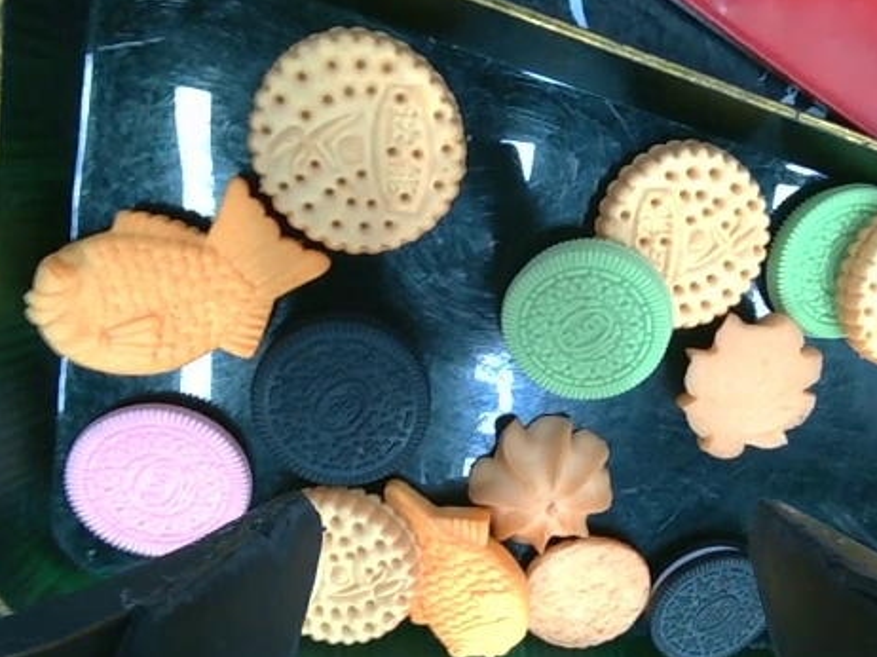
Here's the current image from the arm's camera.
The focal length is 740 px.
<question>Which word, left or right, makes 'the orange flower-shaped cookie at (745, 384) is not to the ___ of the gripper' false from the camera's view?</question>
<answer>Right.</answer>
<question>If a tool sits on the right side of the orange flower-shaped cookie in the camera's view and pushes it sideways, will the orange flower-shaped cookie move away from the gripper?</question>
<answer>No.</answer>
